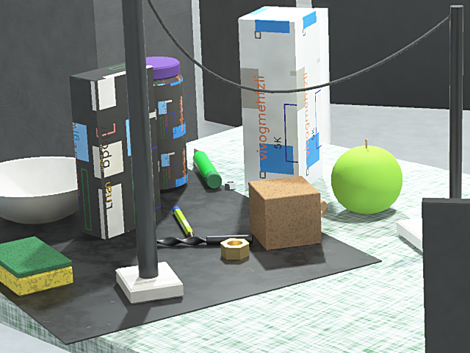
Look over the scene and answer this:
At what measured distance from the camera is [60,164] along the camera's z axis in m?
1.668

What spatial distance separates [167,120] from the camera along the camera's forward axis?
164.4cm

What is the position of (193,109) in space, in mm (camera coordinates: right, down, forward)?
(-94, -151, 3215)

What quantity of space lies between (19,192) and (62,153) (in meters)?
1.504

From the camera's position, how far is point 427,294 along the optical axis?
1016mm

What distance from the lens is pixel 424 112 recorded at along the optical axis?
5213 millimetres

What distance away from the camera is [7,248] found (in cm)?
143.4

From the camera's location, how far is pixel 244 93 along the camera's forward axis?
164.3 cm

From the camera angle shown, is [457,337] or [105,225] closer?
[457,337]

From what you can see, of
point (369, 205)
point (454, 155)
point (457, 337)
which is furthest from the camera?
point (369, 205)

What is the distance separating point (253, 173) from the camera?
1668mm

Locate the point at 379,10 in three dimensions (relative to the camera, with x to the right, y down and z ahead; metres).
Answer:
(0.286, -0.328, 2.798)

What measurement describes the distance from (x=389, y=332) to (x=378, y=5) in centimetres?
161.3

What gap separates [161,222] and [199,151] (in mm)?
218

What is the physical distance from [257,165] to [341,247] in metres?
0.228

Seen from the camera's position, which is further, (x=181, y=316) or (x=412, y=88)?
(x=412, y=88)

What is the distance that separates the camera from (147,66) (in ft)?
5.000
